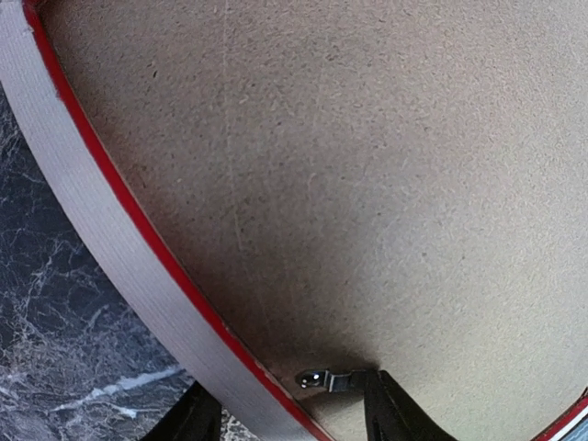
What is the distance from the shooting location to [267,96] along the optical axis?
73 millimetres

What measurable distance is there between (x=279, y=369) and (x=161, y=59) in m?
0.098

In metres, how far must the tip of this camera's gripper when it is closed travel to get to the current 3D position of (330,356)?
0.016

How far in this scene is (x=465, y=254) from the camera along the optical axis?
3.43 inches

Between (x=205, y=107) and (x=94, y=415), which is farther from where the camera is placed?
(x=94, y=415)

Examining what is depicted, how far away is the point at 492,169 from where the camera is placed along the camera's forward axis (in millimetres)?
80

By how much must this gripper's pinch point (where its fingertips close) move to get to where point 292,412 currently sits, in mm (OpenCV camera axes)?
(0, 7, -4)

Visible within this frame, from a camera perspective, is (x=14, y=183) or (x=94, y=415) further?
(x=94, y=415)

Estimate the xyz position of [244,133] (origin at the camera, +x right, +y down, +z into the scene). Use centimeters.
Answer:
(-1.0, -2.2, 7.5)

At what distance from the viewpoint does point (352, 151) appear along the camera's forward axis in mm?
78

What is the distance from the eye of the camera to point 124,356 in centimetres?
9.8

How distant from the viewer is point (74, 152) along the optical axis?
64 mm

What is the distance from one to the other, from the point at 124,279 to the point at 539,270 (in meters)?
0.137

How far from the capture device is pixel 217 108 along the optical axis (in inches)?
2.87

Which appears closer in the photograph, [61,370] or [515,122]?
[515,122]

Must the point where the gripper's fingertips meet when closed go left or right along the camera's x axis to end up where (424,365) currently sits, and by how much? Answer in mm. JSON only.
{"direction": "right", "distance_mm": 47}

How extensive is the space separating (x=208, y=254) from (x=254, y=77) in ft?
0.155

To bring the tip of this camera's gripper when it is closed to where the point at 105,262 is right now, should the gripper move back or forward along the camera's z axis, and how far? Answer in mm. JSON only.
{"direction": "back", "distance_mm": 22}

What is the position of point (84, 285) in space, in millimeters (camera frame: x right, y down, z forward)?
(-68, 22, 90)

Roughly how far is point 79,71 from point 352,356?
11.9cm

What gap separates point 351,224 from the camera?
8.3cm

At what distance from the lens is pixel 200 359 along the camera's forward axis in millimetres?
78

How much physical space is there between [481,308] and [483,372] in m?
0.036

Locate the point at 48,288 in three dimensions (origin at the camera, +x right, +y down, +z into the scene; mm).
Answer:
(-86, 24, 90)

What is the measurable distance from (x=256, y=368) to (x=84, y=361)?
73 millimetres
